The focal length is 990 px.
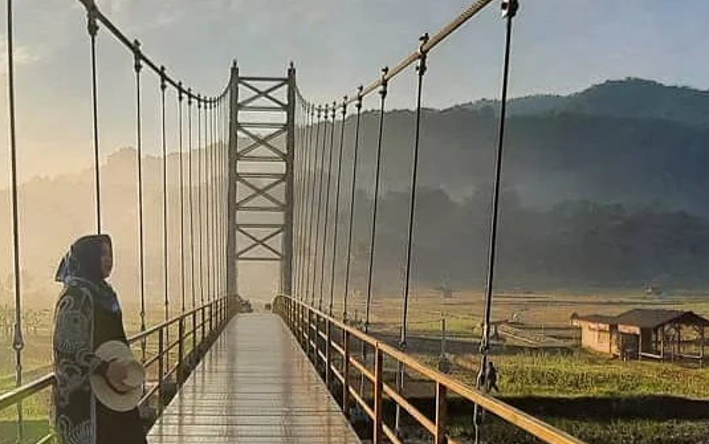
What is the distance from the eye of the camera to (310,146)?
90.3 feet

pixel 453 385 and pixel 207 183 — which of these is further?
pixel 207 183

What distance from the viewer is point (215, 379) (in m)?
10.3

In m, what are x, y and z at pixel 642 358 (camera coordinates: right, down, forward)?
(10.18, 4.86, 36.83)

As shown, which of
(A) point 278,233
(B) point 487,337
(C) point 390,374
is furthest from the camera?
(A) point 278,233

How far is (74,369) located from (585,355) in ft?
116

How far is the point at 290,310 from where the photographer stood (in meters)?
20.0

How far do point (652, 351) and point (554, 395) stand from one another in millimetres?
16073

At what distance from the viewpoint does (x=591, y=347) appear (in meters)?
40.6

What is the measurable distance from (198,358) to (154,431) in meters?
5.22

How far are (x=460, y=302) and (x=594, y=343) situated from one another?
129 ft

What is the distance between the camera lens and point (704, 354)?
123ft

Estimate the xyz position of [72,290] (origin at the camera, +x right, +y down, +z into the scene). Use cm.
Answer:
(-105, 26, 362)

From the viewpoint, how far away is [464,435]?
2129 centimetres

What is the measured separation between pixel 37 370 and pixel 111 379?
41779mm

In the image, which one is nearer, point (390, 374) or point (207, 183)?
point (390, 374)

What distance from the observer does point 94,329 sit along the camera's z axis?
3.59 m

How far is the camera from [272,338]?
16502 millimetres

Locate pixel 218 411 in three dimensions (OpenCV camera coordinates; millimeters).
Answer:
(-1099, 1520, 7926)

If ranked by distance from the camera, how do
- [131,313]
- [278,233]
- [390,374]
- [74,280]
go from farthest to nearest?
1. [131,313]
2. [278,233]
3. [390,374]
4. [74,280]

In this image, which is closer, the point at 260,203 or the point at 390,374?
the point at 390,374

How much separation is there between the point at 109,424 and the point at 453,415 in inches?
632

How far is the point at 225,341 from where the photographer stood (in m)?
15.7
